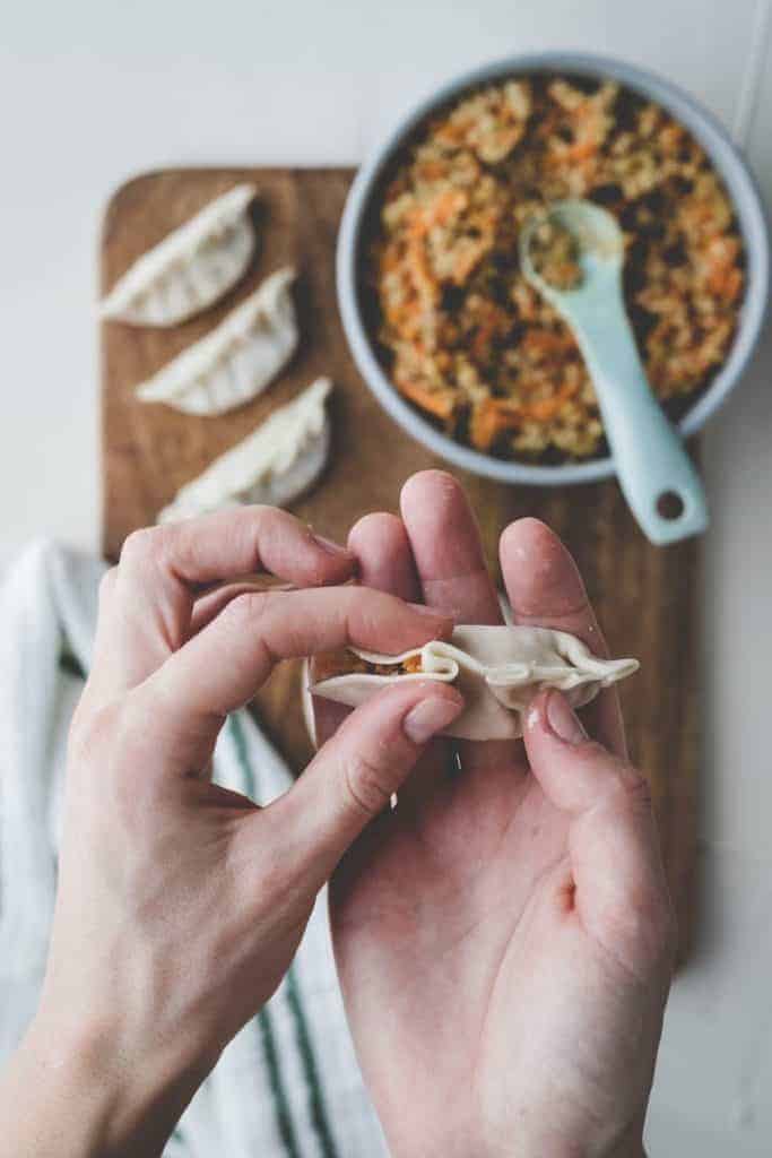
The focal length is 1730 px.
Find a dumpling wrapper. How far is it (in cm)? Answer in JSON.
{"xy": [489, 675], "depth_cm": 48.4}
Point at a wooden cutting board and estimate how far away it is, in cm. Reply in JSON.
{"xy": [380, 471], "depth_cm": 67.0}
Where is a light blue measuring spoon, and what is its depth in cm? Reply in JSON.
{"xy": [622, 377], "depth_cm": 60.8}
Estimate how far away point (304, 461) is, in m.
0.658
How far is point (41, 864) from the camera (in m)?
0.659
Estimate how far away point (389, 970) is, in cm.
51.9
